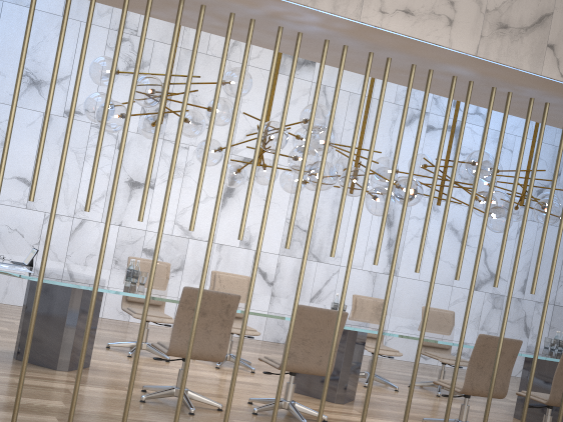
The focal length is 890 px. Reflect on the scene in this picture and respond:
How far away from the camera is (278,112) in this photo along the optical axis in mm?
12541

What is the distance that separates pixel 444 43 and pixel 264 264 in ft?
28.4

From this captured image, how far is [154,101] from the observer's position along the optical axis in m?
7.51

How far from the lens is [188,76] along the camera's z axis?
12.7ft

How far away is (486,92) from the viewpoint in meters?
4.97

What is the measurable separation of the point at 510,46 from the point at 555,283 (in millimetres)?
11194

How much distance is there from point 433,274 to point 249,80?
417 centimetres

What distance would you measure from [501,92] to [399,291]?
8843 mm

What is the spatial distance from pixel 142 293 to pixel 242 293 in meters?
2.36

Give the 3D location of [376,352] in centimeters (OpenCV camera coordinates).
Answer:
(46, 69, 436)

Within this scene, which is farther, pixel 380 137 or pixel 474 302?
pixel 474 302

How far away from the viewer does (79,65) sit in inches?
145

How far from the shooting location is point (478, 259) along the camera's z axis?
15.0 feet

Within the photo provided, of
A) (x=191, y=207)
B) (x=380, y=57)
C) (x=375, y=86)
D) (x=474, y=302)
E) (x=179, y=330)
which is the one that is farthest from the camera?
(x=474, y=302)

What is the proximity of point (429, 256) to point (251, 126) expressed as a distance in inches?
138

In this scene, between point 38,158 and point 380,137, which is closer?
point 38,158

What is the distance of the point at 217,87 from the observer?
12.9 ft

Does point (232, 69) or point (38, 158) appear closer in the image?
point (38, 158)

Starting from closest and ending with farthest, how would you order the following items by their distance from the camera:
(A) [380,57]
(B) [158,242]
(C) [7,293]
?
(B) [158,242]
(A) [380,57]
(C) [7,293]

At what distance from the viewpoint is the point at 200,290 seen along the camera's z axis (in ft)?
13.0

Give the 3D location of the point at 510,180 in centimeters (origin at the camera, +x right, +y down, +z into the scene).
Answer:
(357, -47, 1426)

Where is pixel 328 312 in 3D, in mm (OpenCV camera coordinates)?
(384, 847, 7430)

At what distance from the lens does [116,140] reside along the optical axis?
38.1ft
